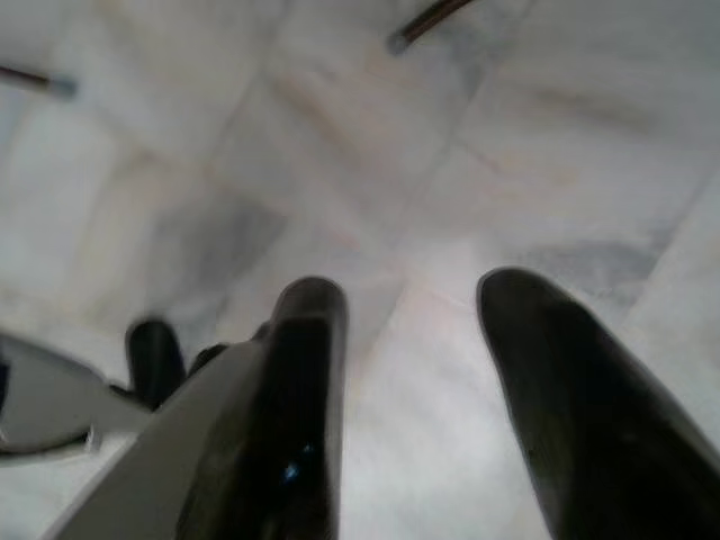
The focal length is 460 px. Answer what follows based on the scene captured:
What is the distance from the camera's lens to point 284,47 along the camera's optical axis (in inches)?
24.31

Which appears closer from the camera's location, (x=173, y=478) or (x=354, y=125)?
(x=173, y=478)

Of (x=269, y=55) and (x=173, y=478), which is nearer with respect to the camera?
(x=173, y=478)

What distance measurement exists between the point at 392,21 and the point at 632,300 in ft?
1.59

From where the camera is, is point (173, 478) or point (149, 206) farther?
point (149, 206)

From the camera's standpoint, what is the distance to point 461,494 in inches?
23.93

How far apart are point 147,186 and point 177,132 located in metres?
0.08

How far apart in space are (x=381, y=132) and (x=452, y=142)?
0.10m

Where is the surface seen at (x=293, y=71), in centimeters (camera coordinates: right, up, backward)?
(-9.2, 26.4, -61.4)

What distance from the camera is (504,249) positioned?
1.982 feet

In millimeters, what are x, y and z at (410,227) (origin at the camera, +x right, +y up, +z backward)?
(64, 51, -600)

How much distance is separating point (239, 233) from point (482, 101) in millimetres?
368

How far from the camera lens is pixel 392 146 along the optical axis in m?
0.60

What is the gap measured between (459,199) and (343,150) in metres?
0.17

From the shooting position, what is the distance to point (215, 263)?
2.012 ft

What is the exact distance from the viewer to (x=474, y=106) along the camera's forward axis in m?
0.60

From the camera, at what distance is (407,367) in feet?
2.00

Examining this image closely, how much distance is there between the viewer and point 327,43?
613mm

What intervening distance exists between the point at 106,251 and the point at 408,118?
45.1cm

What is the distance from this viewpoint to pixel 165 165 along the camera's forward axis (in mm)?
616

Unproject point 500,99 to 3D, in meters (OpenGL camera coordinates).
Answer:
(0.183, 0.221, -0.601)
